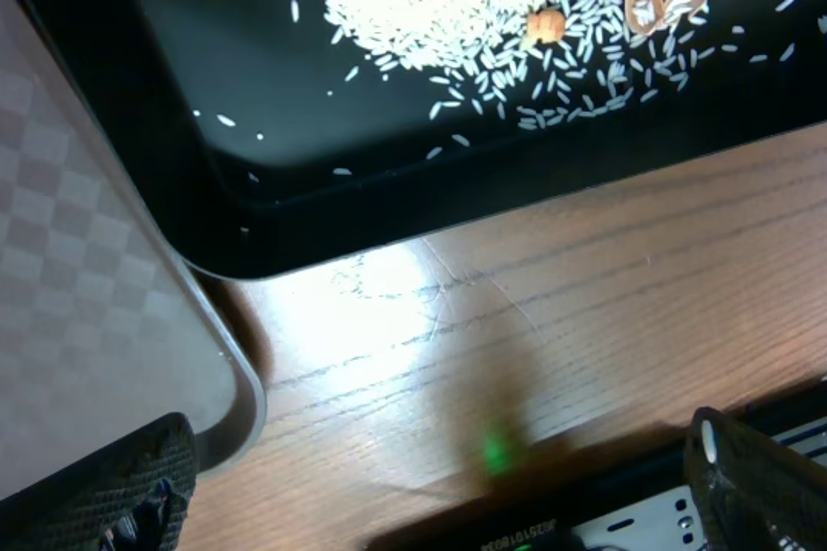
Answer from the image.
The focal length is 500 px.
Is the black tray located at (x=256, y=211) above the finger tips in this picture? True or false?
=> true
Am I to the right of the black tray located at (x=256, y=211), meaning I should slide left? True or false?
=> true
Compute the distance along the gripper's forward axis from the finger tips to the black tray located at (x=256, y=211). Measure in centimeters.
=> about 10.6 cm
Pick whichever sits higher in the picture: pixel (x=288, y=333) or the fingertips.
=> pixel (x=288, y=333)
